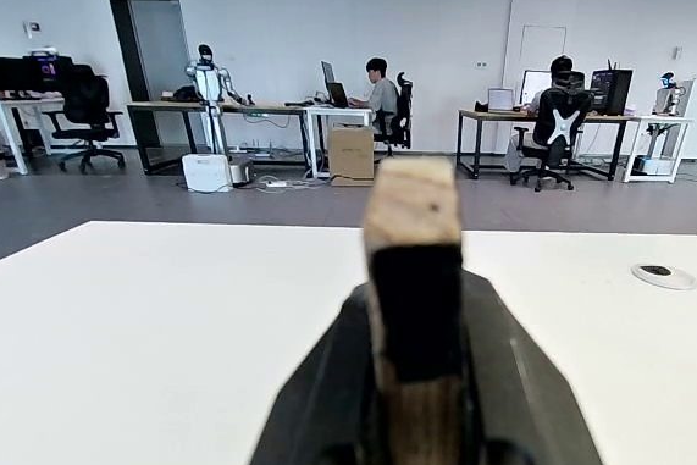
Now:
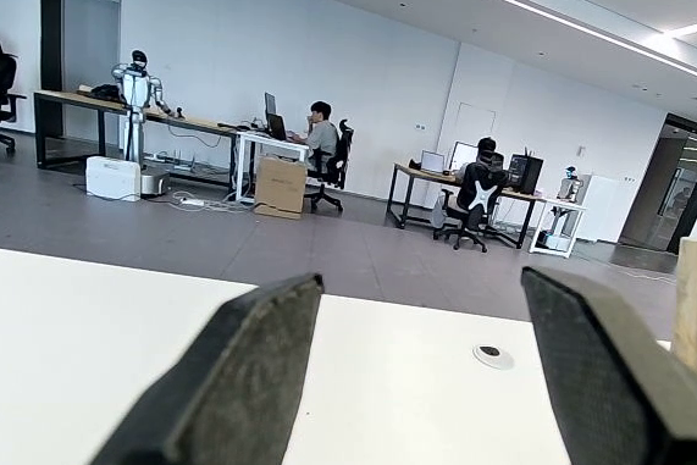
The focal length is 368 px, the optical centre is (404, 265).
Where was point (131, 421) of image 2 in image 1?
on the gripper
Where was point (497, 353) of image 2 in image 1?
[667, 272]
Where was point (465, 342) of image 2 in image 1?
[617, 262]
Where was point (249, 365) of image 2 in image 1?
on the gripper
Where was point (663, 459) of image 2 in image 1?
on the gripper
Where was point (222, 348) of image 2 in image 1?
on the gripper
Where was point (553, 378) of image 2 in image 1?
on the gripper
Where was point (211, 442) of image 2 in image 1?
on the gripper
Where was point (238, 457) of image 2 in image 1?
on the gripper
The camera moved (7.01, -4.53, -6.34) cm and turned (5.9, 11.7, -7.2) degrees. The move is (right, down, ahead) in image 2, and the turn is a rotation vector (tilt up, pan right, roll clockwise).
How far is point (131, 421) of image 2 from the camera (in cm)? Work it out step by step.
In image 1: it moves with the camera, so can't triangulate
Estimated depth ~ 5.0 cm
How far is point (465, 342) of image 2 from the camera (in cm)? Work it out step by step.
In image 1: (617, 262)
Lens distortion: small
Corrected for the turn = (617, 262) rotated by (-5.9, -11.7, 7.2) degrees = (524, 319)
Shift in x = 524 - 465 = 59 px
Pixels from centre = 524 - 404 = 120 px
Depth = (focal length * move right - pixels from centre * move ahead) / shift = (368 * 7.01 - 120 * (-6.34)) / 59 = (2579.68 - (-760.8)) / 59 = 3340.48 / 59 = 56.6 cm
